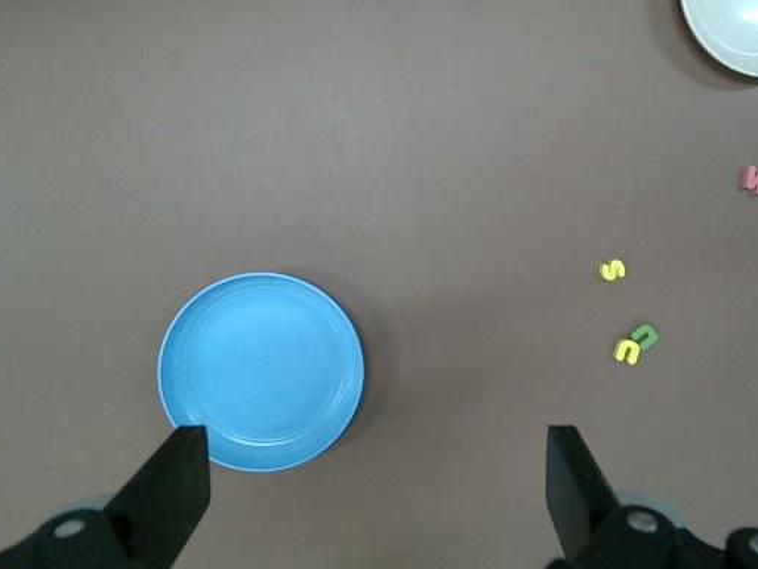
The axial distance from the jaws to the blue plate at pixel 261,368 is 40.5cm.
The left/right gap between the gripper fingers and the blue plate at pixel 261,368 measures 14.7cm to the left.
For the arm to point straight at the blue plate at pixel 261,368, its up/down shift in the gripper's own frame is 12.3cm down.
